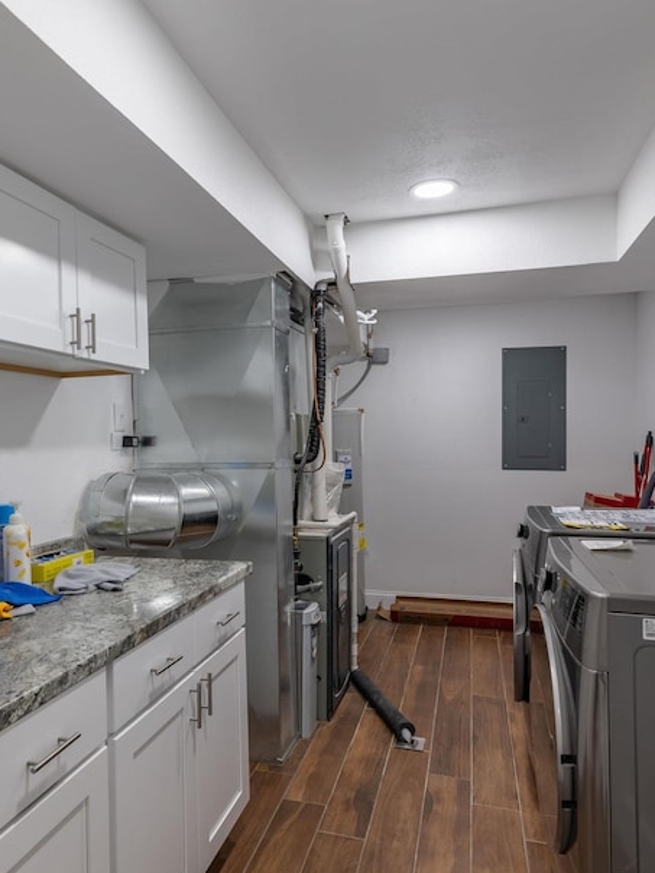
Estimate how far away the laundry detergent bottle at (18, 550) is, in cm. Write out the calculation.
Opposite edges: (16, 508), (18, 583)
Actual span ≈ 21.1 cm
Apparent span = √((18 - 16)² + (583 - 508)²) = 75 px
Focal length ≈ 620 px
Distance = focal length × actual span / apparent span = 620 × 21.1 / 75 = 174.4 cm
